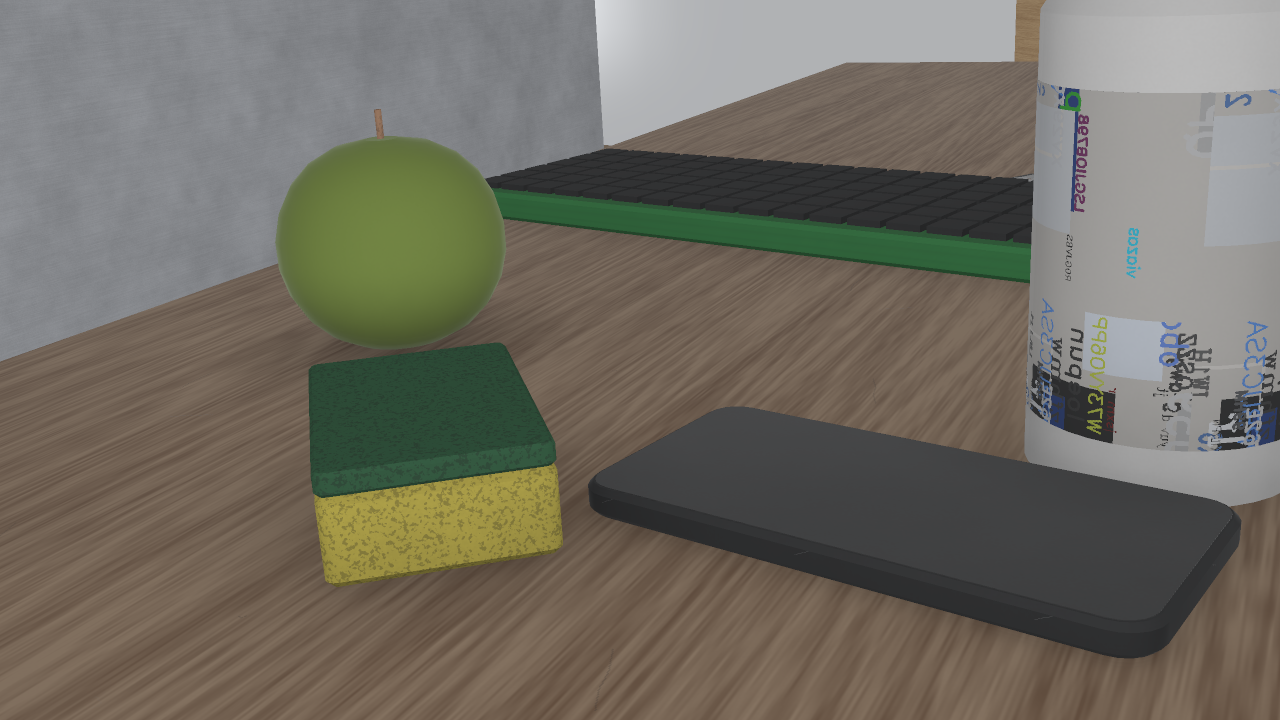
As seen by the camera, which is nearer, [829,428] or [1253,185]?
[1253,185]

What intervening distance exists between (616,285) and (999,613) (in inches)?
12.12

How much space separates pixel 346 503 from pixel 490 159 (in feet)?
3.396

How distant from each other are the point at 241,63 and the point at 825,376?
0.706m

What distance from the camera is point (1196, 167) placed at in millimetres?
301

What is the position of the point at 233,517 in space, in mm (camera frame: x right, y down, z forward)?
(-107, 42, 353)

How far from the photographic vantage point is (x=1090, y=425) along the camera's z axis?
33.2 cm

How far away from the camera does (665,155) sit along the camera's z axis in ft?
2.506

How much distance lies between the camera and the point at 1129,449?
1.073ft

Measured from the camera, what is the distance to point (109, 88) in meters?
0.892

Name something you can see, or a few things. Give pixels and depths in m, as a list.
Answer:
- phone (933, 525): 0.306 m
- keyboard (786, 208): 0.607 m

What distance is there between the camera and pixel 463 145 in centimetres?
126.7

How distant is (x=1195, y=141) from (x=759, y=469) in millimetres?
129

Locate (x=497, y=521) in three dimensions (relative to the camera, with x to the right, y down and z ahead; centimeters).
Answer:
(-3.3, 3.8, 31.4)

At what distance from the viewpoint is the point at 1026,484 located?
1.067 feet

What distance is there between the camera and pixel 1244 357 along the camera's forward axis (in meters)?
0.314

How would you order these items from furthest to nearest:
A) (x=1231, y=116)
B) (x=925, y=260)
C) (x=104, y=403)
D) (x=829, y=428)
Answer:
(x=925, y=260) → (x=104, y=403) → (x=829, y=428) → (x=1231, y=116)

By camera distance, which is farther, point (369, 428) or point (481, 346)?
point (481, 346)
